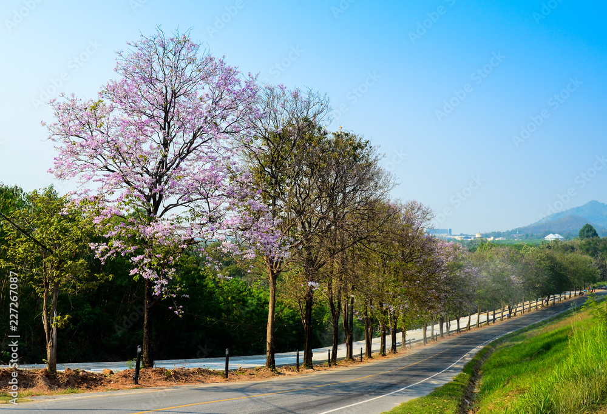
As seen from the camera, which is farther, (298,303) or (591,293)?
(298,303)

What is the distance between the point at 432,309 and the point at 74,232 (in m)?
31.0

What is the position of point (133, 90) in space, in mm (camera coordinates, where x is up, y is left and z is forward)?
(4423, 6428, 16688)

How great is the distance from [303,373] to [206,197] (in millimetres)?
11127

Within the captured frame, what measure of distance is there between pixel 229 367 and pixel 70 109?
19329 millimetres

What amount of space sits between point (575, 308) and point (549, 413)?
561cm

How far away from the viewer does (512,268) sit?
7819 cm

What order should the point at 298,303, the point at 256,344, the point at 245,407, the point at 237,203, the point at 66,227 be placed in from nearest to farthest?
the point at 245,407 → the point at 66,227 → the point at 237,203 → the point at 298,303 → the point at 256,344

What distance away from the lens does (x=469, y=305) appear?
59688 mm

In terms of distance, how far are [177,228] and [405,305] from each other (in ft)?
77.3

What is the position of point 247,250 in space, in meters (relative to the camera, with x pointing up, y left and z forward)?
(-1.71, 2.20, 17.55)

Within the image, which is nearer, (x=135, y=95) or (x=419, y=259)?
(x=135, y=95)

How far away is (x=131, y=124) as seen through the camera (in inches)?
653

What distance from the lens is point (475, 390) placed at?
2030 cm

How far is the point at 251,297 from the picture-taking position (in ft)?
160

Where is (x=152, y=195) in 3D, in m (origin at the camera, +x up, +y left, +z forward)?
(0.43, 5.66, 16.52)

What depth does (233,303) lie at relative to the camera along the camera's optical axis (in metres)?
45.6

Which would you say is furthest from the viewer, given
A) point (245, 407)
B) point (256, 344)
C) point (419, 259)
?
point (256, 344)

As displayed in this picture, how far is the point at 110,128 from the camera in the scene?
1623 centimetres

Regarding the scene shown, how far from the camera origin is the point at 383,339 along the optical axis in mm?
41312

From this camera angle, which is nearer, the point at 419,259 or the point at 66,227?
the point at 66,227

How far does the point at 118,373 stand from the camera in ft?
50.1

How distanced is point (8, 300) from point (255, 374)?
711 inches
